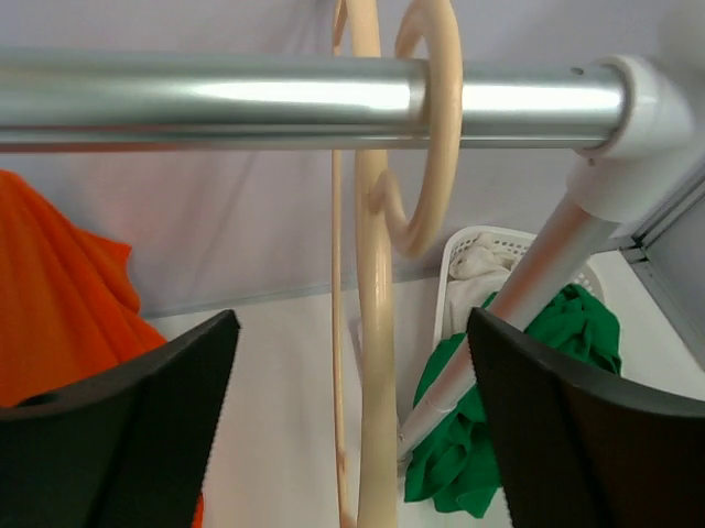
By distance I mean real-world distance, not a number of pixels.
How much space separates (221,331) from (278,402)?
45.4cm

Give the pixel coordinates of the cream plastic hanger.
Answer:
(375, 330)

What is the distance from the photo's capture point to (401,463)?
0.477 meters

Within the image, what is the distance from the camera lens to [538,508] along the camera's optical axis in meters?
0.095

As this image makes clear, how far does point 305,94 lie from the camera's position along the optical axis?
8.4cm

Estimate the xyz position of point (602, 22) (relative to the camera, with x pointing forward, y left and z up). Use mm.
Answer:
(405, -233, 233)

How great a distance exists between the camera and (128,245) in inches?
19.17

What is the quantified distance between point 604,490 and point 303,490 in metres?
0.498

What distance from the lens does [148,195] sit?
0.438 m

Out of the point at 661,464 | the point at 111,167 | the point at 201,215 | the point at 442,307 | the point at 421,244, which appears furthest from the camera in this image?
the point at 442,307

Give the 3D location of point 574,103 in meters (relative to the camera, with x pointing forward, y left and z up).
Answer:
(0.096, -0.049, 0.037)

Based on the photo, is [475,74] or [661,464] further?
[475,74]

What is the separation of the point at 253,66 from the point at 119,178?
394 mm

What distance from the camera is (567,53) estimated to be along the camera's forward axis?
425 millimetres

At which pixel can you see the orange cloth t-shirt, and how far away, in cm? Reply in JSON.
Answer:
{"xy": [55, 286], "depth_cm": 34.1}

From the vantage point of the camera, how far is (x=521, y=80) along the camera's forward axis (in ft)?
0.306

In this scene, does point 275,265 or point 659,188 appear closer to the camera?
point 659,188

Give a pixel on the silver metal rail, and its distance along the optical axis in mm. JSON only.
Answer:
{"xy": [220, 99], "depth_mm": 81}

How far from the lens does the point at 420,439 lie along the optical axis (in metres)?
0.400
